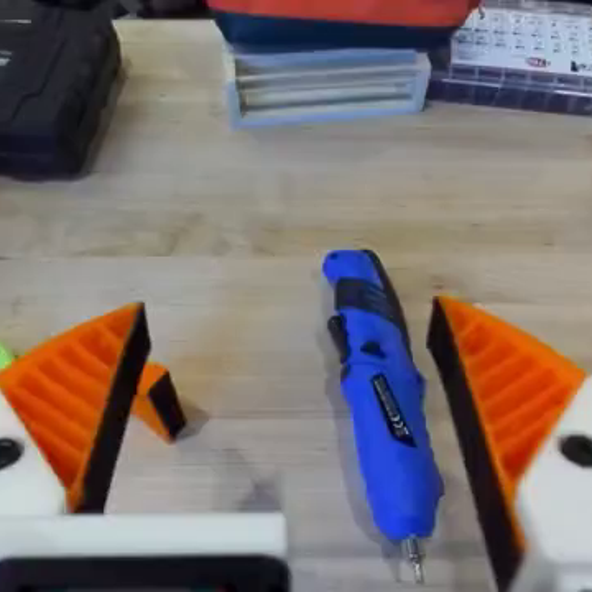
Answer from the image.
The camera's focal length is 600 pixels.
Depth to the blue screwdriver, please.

38.5 centimetres

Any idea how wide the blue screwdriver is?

4.5 centimetres

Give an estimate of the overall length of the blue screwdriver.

21.0 centimetres

